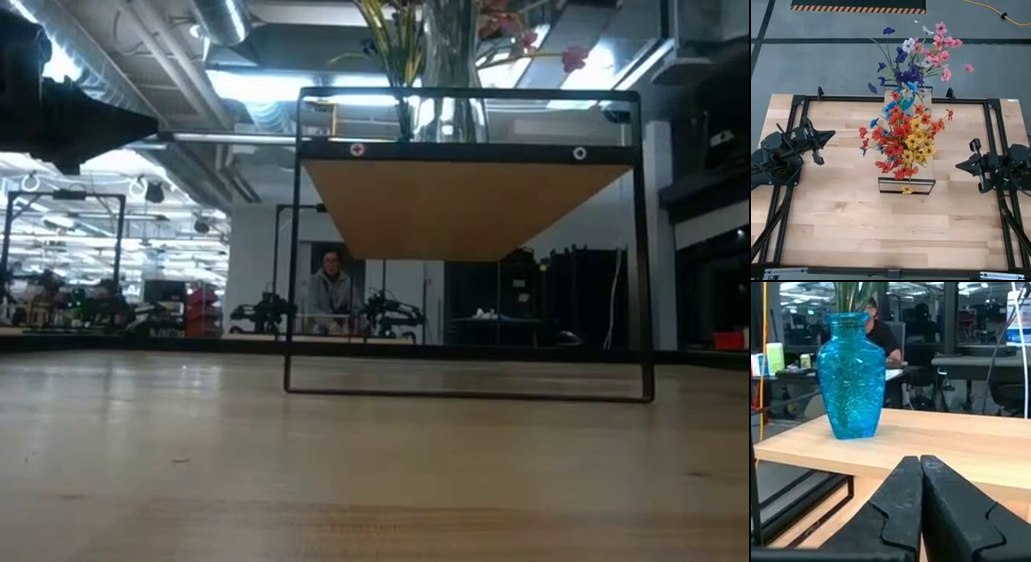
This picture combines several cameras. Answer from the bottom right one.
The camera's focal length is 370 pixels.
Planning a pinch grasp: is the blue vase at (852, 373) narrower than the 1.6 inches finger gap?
no
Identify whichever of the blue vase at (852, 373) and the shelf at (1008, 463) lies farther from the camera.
the blue vase
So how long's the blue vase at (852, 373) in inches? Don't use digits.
five inches
